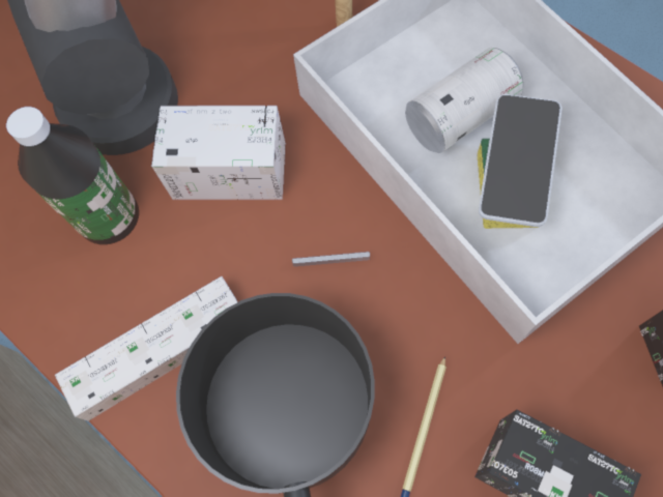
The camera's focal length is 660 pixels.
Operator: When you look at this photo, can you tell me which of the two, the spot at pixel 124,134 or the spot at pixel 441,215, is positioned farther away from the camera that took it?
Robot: spot at pixel 124,134
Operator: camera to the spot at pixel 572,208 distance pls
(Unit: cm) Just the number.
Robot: 71.3
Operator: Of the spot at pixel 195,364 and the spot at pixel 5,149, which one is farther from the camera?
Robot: spot at pixel 5,149
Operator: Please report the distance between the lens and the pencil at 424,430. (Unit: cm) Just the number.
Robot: 63.2
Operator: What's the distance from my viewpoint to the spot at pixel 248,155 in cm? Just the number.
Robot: 67.1
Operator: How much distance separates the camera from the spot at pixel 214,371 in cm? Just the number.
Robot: 66.3
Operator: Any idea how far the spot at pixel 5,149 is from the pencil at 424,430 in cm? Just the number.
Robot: 56.7
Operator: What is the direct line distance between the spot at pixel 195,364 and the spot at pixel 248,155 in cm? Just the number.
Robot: 21.4
